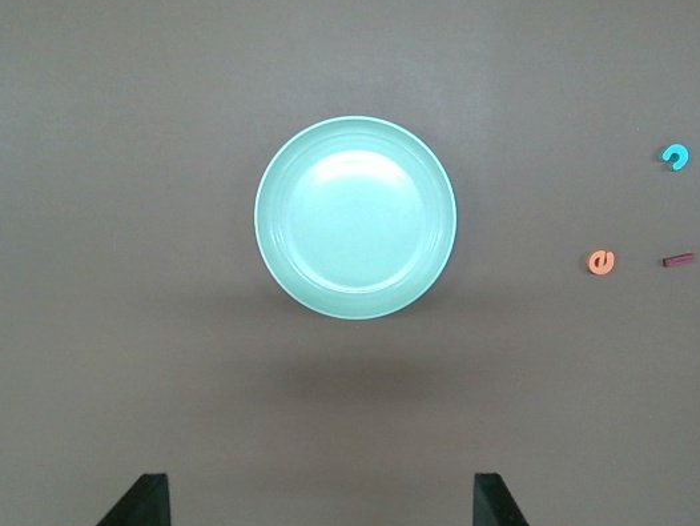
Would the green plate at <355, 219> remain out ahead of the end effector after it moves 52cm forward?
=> no
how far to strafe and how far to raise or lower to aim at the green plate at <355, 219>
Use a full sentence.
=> The gripper is lined up with the green plate at <355, 219> once it moves 1.0cm to the right and 10.1cm up.
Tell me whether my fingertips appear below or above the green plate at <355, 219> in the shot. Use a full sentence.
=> The fingertips appear below the green plate at <355, 219> in the shot.
